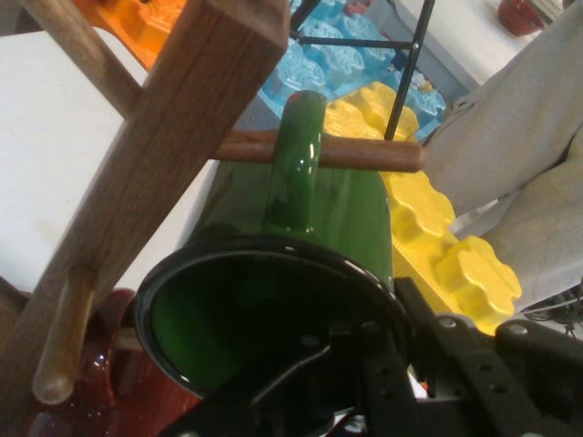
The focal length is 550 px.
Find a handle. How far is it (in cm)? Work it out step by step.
Position in the image: (294, 172)
Endpoints: (274, 158), (317, 163)
Span in the image = √((317 - 274)² + (163 - 158)²) = 43 px
Actual span ≈ 1.2 cm
Depth = focal length × actual span / span in the image = 550 × 1.2 / 43 = 15.3 cm
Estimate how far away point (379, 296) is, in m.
0.150
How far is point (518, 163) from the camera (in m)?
0.893
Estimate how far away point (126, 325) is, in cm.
24.4
